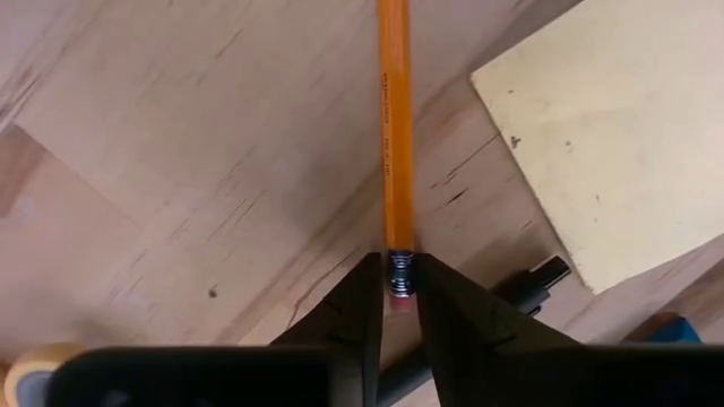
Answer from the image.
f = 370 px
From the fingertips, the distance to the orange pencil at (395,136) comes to 3.9 cm.
